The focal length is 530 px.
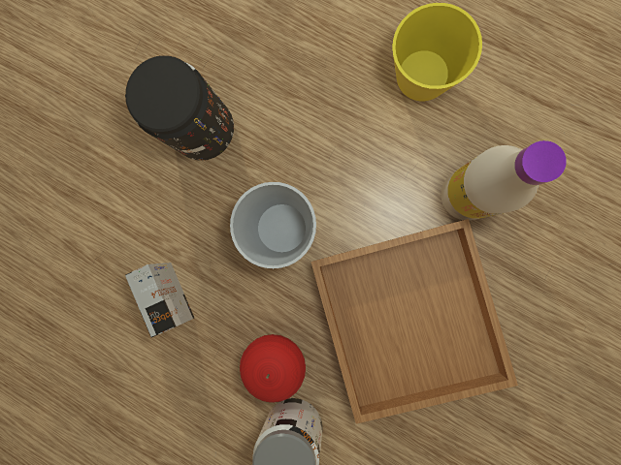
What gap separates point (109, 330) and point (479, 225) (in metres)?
0.462

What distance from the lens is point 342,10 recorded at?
635 millimetres

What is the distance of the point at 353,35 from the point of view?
633 millimetres

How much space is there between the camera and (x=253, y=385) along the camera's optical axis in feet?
1.848

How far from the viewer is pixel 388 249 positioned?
0.620 metres

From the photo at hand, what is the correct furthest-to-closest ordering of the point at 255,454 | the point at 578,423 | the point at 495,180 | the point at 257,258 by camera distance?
the point at 578,423
the point at 257,258
the point at 255,454
the point at 495,180

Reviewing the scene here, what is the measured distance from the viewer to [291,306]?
627 millimetres

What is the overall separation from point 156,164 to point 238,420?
1.074ft

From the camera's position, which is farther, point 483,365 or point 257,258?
point 483,365

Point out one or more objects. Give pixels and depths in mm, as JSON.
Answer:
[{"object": "tray", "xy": [413, 323], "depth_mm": 616}, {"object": "box", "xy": [159, 297], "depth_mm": 556}, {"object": "bottle", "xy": [501, 179], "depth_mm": 442}, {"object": "cup", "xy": [435, 49], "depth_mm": 617}]

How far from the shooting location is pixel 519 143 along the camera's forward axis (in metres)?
0.618

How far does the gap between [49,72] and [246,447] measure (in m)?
0.528

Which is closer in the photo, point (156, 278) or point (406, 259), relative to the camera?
point (156, 278)

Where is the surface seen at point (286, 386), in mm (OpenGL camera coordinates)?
(-26, -164, -562)

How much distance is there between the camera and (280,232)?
0.627 m

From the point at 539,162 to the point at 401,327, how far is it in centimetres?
28.4

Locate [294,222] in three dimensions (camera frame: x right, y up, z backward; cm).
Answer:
(-1.9, 1.2, -62.6)

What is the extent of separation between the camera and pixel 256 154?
2.085 feet
